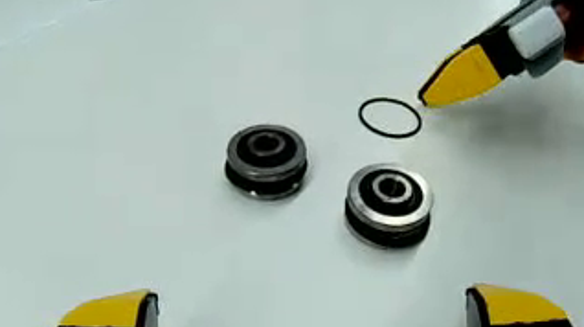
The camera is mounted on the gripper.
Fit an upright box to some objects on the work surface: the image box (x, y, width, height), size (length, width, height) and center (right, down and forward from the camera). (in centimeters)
- black metal pulley wheel: [345, 164, 87, 84]; [4.0, 3.8, 2.2]; [4.5, 2.2, 18.4] cm
- black metal pulley wheel: [226, 125, 83, 73]; [4.0, 3.8, 2.2]; [-1.3, 0.0, 20.7] cm

